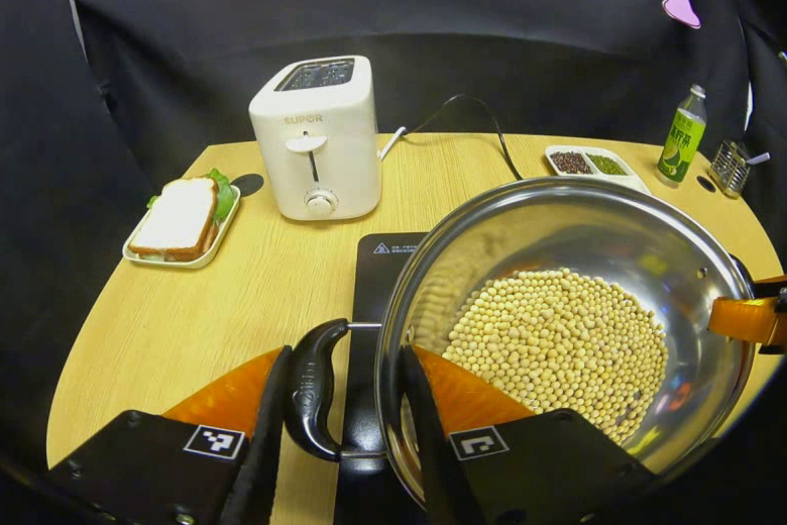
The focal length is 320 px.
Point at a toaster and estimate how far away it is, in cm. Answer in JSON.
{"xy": [313, 113], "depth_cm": 25.8}
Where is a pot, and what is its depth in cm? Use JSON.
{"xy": [577, 224], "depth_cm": 19.3}
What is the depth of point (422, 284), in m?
0.154
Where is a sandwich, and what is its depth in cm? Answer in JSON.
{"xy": [192, 204], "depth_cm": 33.2}
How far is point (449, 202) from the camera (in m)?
0.377
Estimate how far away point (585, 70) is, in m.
0.459
